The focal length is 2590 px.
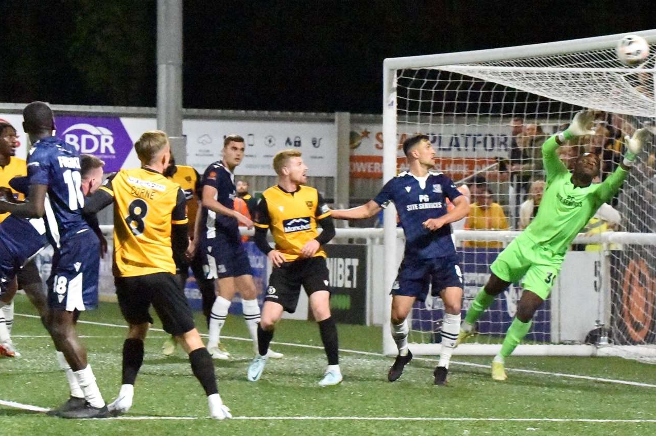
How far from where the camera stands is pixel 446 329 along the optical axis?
20.7 meters

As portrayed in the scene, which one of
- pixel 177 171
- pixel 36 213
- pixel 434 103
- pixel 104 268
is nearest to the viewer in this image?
pixel 36 213

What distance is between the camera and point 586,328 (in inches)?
1083

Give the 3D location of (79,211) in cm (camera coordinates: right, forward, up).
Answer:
(-153, 1598, 4)

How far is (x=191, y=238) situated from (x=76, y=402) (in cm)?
725

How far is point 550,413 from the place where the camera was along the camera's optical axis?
1735 cm

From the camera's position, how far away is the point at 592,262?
91.7ft

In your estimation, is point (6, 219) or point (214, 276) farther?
point (214, 276)

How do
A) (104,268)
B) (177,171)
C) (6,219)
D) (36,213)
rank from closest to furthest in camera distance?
(36,213) → (6,219) → (177,171) → (104,268)

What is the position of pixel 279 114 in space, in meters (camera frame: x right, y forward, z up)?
(-0.79, 42.30, 1.70)

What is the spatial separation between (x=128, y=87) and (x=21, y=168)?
3570cm

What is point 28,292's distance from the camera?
1909 centimetres

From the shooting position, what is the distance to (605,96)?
23.1m

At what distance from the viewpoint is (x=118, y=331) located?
29.1 metres

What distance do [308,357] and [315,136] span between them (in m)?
18.7

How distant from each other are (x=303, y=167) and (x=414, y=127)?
10010 millimetres

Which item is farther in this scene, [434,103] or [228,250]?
[434,103]

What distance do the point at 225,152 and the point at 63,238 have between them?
7.61 metres

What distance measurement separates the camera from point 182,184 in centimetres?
2355

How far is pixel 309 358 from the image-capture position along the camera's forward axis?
2402cm

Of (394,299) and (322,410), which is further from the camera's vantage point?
(394,299)

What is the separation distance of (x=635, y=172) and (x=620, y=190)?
1032 millimetres

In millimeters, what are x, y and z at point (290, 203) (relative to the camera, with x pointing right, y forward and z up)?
(-292, 19967, 115)
